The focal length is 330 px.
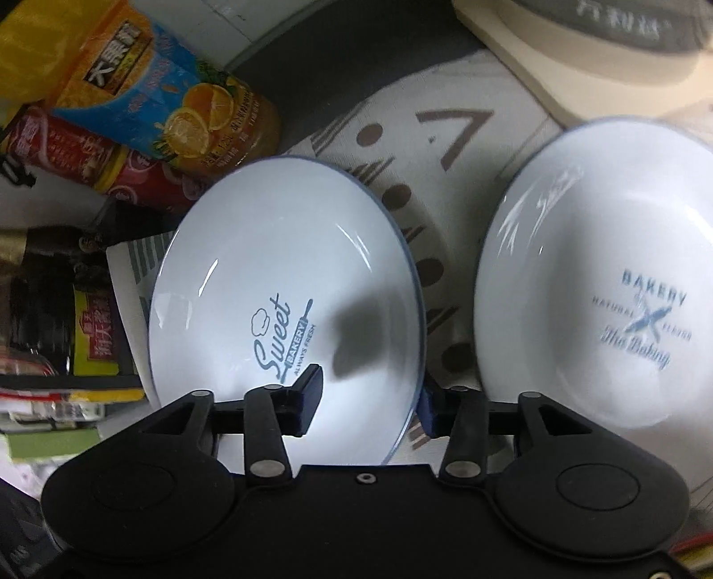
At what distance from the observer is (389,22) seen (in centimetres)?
18.2

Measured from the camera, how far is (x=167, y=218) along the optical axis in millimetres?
249

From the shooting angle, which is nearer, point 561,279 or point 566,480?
point 566,480

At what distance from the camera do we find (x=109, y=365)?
0.601 ft

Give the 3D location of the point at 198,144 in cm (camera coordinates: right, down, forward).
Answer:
(-10.8, -9.6, 17.7)

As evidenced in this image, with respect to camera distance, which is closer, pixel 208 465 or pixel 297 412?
pixel 208 465

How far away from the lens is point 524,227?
128 mm

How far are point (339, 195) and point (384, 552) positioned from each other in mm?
150

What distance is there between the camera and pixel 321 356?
18.5 centimetres

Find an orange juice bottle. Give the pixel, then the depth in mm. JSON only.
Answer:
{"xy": [146, 76], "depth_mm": 120}

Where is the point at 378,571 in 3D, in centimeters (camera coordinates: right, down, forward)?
(0.2, 3.8, 3.4)

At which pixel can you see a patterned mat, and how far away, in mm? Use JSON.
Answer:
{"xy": [427, 147], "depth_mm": 172}

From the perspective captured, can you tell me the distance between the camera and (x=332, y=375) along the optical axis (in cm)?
18.0

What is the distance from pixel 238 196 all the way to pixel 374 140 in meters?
0.09

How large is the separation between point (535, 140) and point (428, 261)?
9.1 centimetres

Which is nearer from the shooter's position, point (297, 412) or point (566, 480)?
point (566, 480)

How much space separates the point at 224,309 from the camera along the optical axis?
216 millimetres

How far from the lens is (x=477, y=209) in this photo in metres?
0.16

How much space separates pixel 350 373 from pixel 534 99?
0.616 ft
